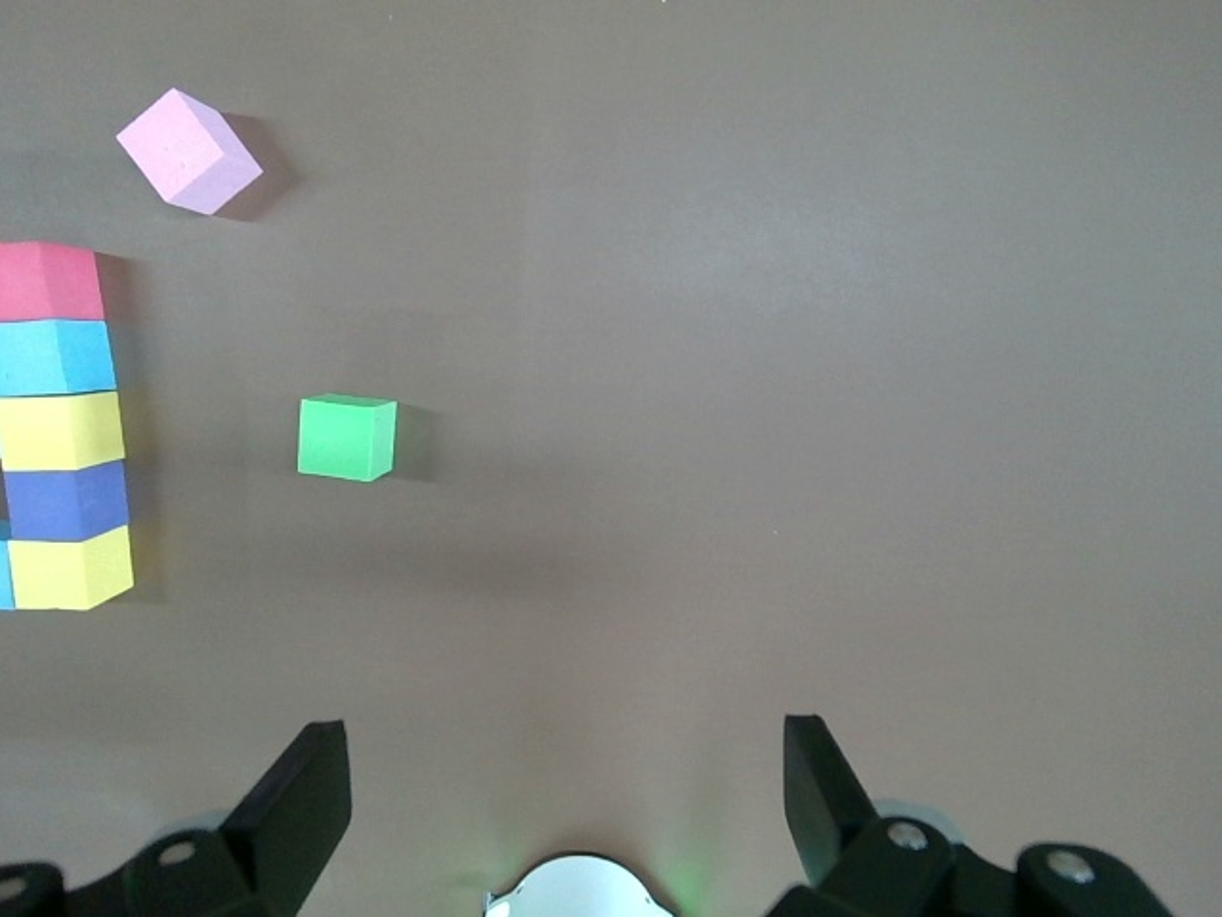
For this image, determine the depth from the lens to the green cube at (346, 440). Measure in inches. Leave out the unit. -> 23.3
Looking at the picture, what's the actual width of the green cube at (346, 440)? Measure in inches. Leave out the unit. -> 2.9
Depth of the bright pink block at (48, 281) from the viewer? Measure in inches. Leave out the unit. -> 22.9
